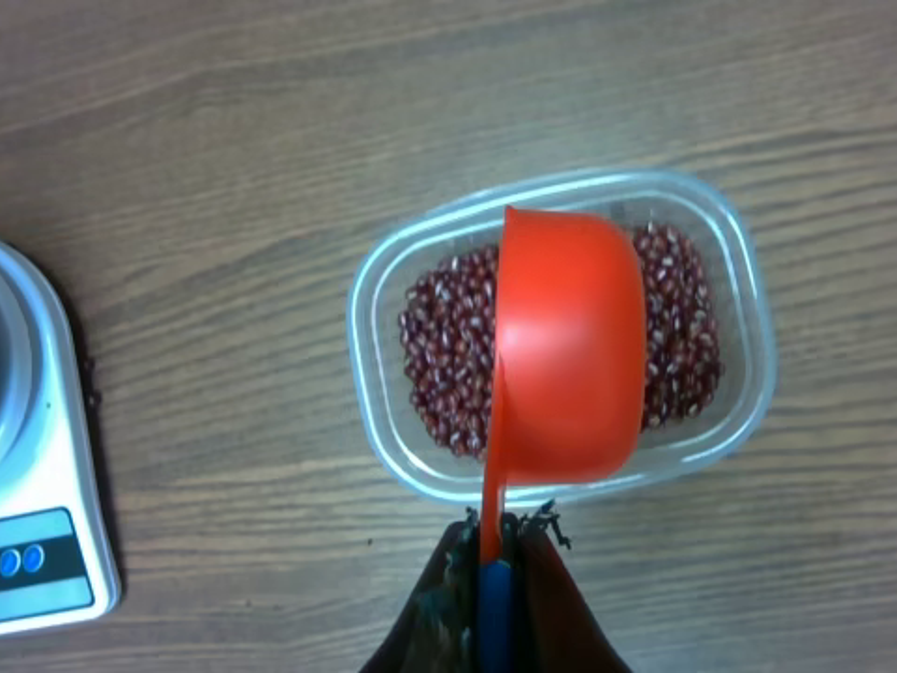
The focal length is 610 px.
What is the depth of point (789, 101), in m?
0.292
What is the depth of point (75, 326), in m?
0.338
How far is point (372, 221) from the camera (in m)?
0.318
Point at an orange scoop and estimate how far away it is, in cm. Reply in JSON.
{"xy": [569, 343], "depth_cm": 9.3}
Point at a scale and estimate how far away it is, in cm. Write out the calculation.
Location: (17, 561)
Edge pixels: (20, 257), (20, 630)
Size in the image = 630 - 257 = 373 px
Actual size ~ 20.0 cm
Depth = focal length * actual size / size in the image = 610 * 20.0 / 373 = 32.7 cm
